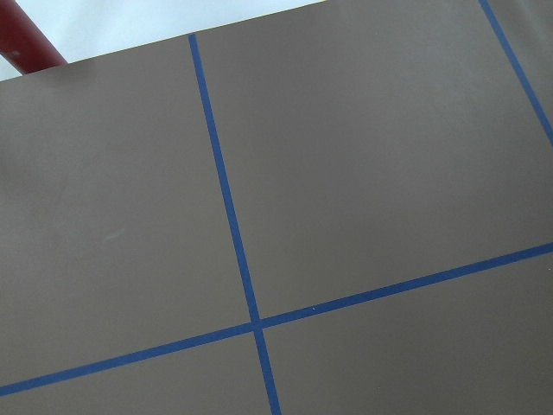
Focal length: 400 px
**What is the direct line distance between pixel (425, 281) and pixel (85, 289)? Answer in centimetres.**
Roughly 39.3 cm.

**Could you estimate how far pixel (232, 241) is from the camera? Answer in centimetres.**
Depth: 47.7 cm.

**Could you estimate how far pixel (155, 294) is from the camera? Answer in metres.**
Estimated at 0.464 m.

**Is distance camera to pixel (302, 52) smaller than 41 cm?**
No

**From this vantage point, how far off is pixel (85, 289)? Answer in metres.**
Roughly 0.470 m.

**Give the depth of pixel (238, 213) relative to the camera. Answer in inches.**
Close to 19.1 in.

